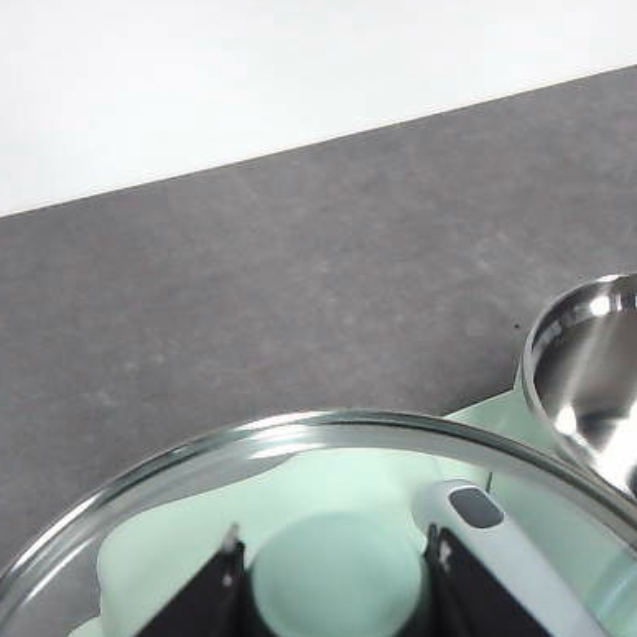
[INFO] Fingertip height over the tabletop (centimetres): 25.9
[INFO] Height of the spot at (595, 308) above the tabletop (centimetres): 13.2
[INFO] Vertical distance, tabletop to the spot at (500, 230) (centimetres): 0.0
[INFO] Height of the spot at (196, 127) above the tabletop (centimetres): 4.0
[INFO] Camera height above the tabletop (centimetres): 37.0
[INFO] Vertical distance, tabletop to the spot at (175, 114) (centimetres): 5.4
